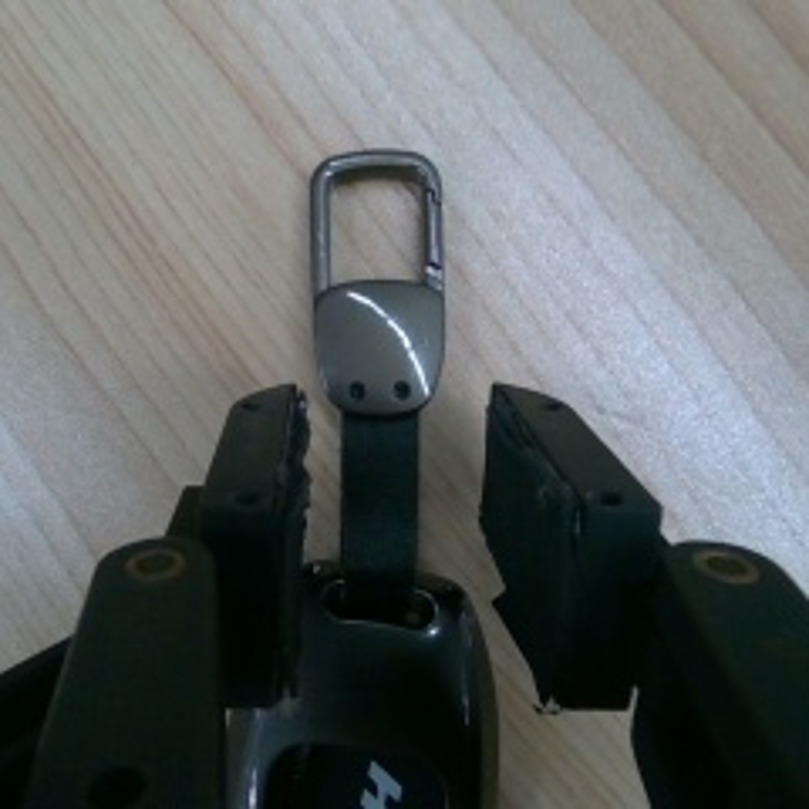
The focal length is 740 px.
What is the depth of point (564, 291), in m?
0.119
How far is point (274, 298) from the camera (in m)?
0.123
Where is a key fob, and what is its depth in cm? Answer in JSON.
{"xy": [379, 739], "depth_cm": 10.2}
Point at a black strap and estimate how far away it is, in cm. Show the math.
Pixel: (379, 436)
Opposite edges: (379, 419), (379, 618)
Size in the image = 618 - 419 = 199 px
Real size ≈ 2.9 cm
Distance from the camera = focal length × real size / size in the image = 740 × 2.9 / 199 = 10.8 cm
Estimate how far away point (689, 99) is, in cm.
11.8
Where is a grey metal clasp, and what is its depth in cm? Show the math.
Pixel: (375, 315)
Opposite edges: (377, 153), (377, 412)
Size in the image = 412 - 153 = 259 px
Real size ≈ 4.2 cm
Distance from the camera = focal length × real size / size in the image = 740 × 4.2 / 259 = 12.0 cm
